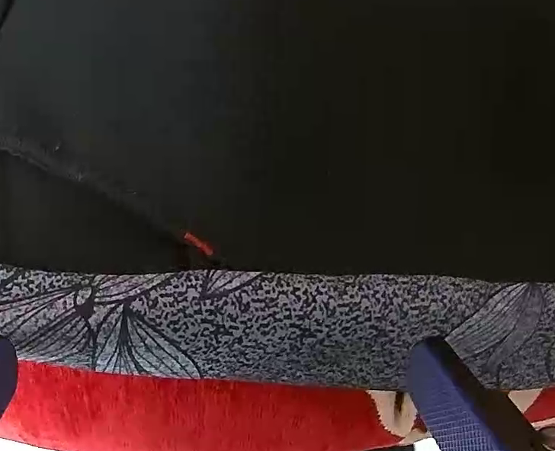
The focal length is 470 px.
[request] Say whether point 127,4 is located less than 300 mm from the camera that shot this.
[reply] yes
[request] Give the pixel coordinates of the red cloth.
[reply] 168,414
